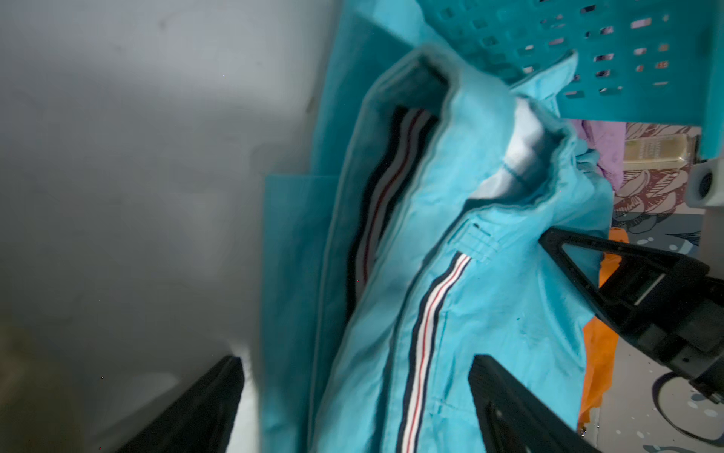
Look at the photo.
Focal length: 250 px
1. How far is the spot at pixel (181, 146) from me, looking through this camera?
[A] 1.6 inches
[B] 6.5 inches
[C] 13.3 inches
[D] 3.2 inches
[D] 3.2 inches
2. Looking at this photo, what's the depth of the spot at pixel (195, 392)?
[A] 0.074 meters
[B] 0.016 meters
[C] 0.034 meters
[A] 0.074 meters
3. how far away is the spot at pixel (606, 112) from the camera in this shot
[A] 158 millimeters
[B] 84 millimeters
[A] 158 millimeters
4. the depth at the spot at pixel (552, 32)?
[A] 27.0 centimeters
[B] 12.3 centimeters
[B] 12.3 centimeters
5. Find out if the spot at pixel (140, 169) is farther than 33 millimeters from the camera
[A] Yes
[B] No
[A] Yes
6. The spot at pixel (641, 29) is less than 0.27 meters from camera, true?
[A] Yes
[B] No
[A] Yes
